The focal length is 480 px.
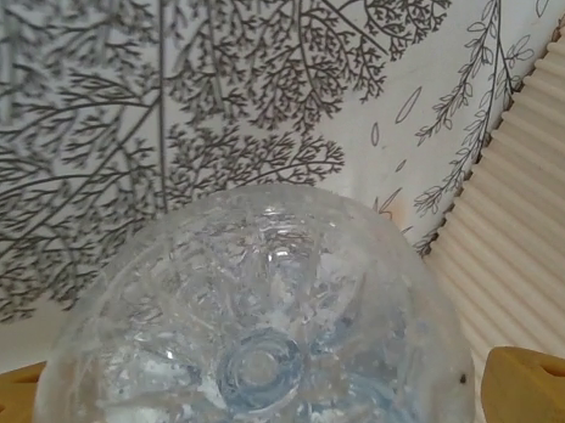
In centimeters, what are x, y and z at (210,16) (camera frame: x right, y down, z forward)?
(-1.1, -3.0, 7.2)

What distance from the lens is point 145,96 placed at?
0.075 m

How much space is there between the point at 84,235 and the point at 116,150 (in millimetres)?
18

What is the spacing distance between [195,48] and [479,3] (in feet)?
0.199

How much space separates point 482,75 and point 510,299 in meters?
0.055

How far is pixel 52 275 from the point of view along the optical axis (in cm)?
8.8

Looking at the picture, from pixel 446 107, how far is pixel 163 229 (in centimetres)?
6.9

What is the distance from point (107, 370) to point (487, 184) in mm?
100

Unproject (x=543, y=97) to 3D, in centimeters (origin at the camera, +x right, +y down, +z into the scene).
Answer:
(6.3, -2.8, 11.4)

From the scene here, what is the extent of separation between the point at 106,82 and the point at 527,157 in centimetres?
9.7

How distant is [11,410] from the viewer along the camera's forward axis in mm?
70

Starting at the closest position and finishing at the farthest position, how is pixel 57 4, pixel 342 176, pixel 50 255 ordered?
pixel 57 4, pixel 50 255, pixel 342 176

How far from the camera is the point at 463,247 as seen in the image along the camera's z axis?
5.14 inches

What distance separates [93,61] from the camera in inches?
2.70

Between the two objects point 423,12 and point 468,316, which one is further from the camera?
point 468,316

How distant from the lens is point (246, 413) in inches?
3.12

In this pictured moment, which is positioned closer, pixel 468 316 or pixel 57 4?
pixel 57 4

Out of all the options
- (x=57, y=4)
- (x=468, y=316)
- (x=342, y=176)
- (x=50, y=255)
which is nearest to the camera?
(x=57, y=4)

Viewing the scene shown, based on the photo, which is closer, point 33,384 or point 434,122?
point 33,384

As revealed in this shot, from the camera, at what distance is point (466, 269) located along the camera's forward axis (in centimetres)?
12.9

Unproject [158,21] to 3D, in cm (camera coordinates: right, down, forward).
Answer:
(-1.8, -2.8, 6.9)

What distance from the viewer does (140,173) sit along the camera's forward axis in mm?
83

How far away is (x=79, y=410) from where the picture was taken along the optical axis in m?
0.076
